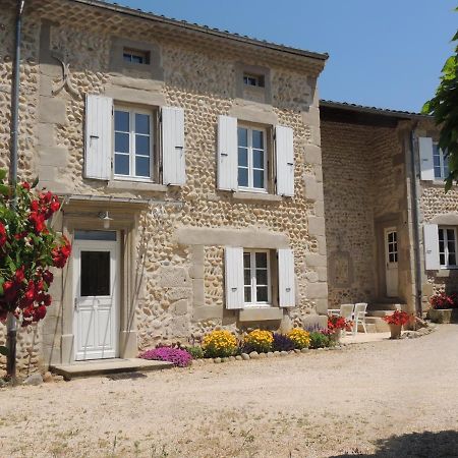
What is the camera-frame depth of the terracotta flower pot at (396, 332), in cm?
1121.9
